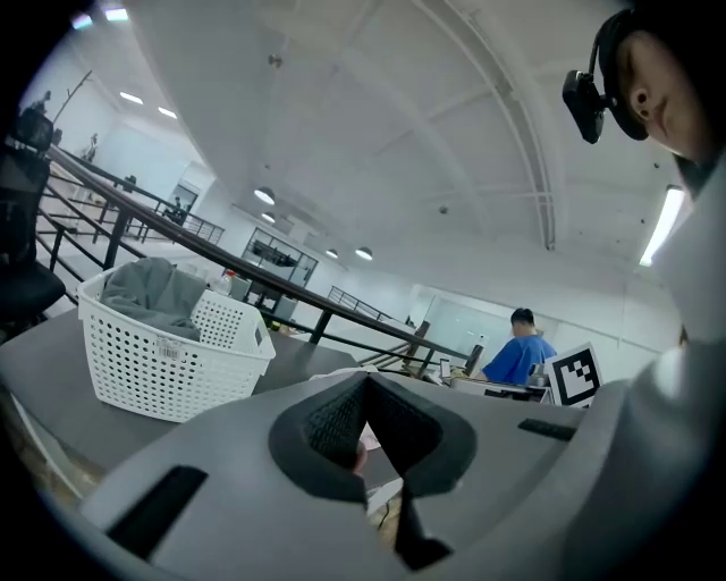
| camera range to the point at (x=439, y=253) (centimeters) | 423.0 |
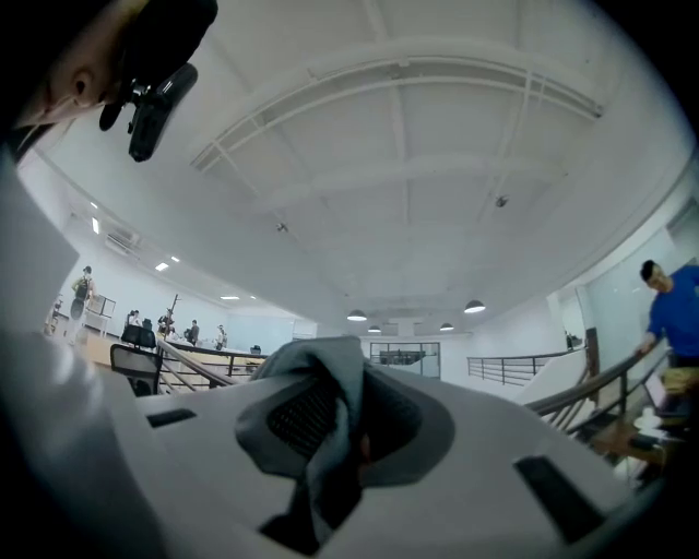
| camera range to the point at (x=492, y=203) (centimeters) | 228.7 |
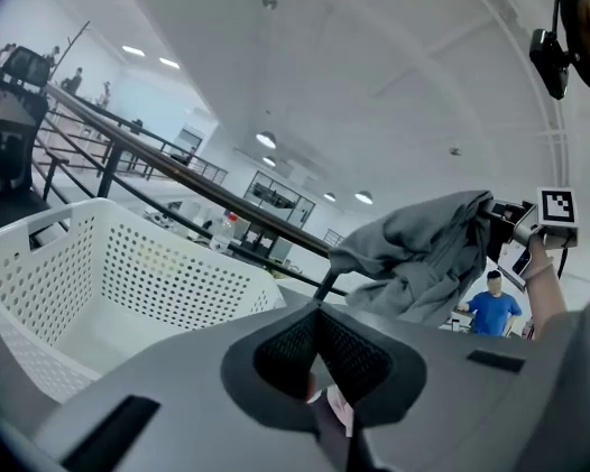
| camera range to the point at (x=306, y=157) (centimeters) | 596.4 |
